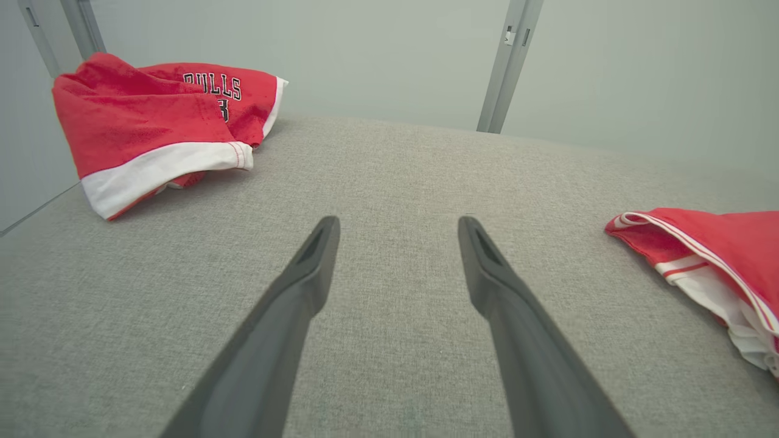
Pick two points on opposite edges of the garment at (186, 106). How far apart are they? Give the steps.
True span ≈ 21.6 cm
Opposite edges: (70, 148), (272, 75)
Span in pixels = √((272 - 70)² + (148 - 75)²) = 215 px
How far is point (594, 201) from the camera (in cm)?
31.4
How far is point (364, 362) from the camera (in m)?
0.17
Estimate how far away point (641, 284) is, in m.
0.23
